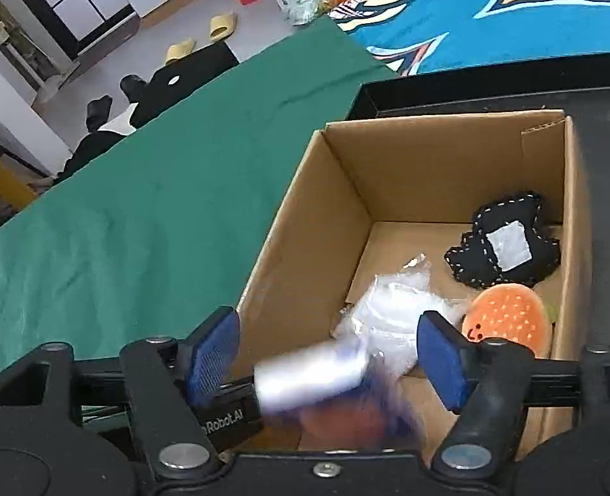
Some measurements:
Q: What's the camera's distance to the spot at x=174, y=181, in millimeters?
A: roughly 519 mm
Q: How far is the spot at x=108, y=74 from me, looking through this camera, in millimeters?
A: roughly 2291 mm
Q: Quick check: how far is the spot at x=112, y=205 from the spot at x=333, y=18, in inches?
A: roughly 14 in
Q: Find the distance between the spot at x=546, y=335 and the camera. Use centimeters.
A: roughly 21 cm
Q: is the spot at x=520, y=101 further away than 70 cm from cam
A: no
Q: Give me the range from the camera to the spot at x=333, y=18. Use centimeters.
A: roughly 56 cm
